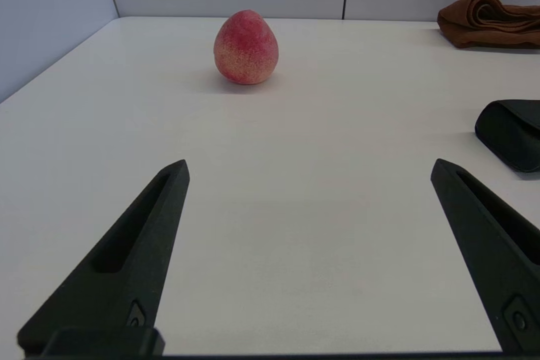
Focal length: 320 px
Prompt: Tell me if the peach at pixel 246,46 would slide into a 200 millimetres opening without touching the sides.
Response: Yep

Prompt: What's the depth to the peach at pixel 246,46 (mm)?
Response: 343

